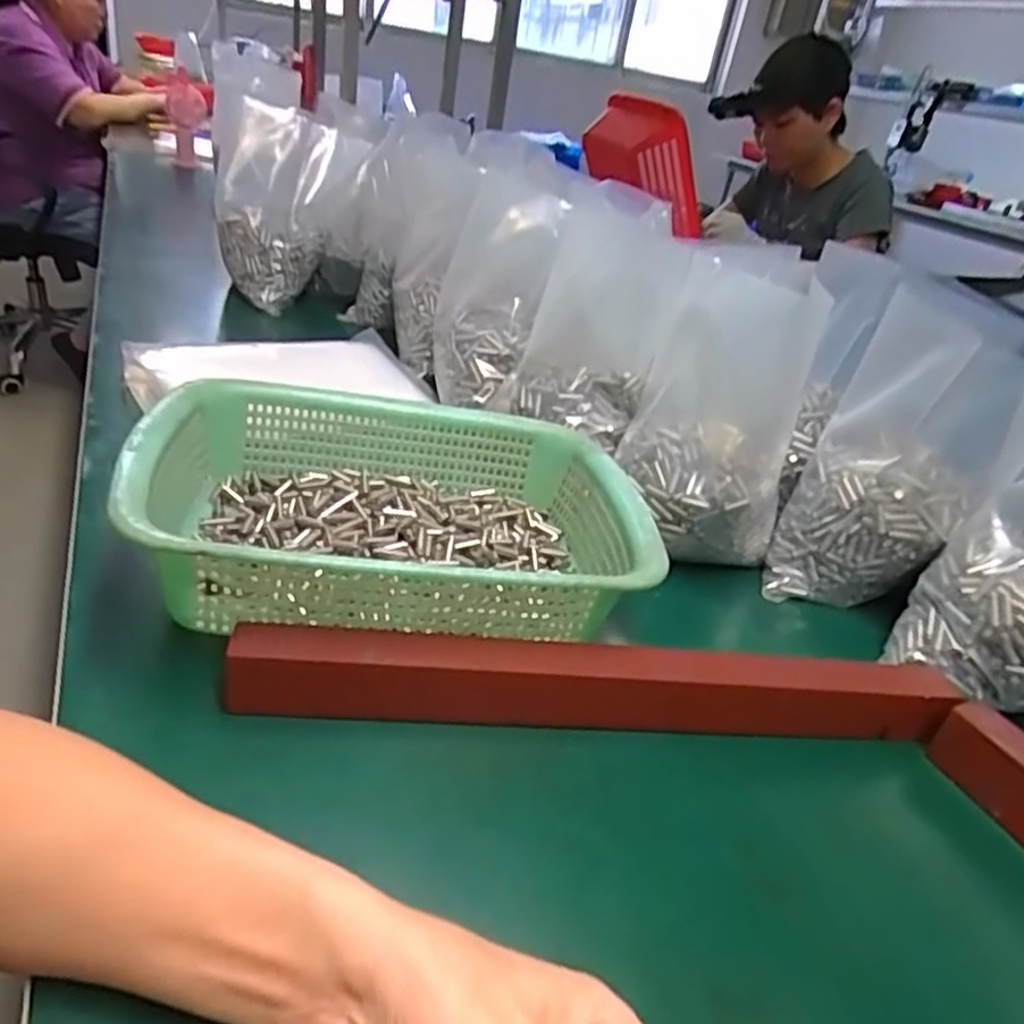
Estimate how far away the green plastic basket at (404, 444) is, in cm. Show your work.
Edges: (106, 506), (653, 516)
True span ≈ 34.3 cm
Apparent span = √((653 - 106)² + (516 - 506)²) = 547 px
Focal length ≈ 750 px
Depth = focal length × true span / apparent span = 750 × 34.3 / 547 = 47.0 cm
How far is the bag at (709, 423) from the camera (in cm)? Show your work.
Edges: (761, 246), (680, 562)
True span ≈ 24.0 cm
Apparent span = √((761 - 680)² + (562 - 246)²) = 326 px
Depth = focal length × true span / apparent span = 750 × 24.0 / 326 = 55.2 cm
